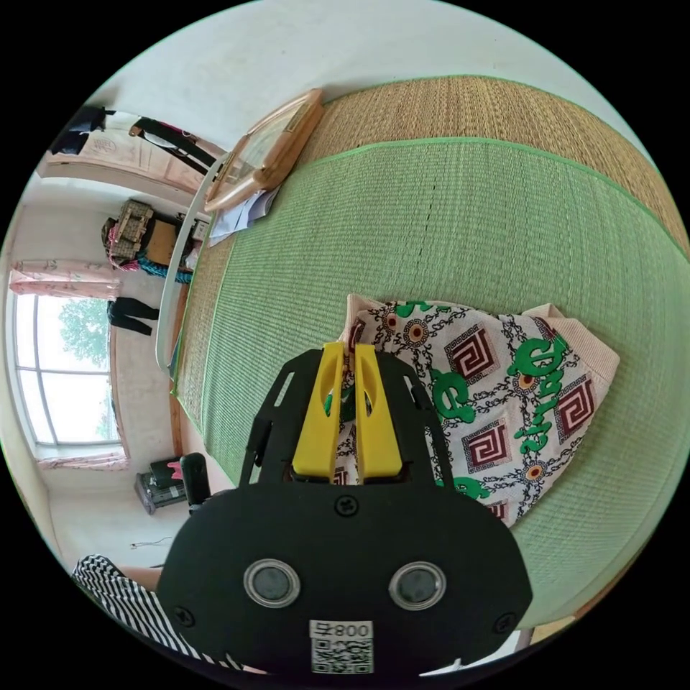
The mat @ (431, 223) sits 182 millimetres from the camera.
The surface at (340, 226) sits 243 millimetres from the camera.
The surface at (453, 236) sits 171 millimetres from the camera.
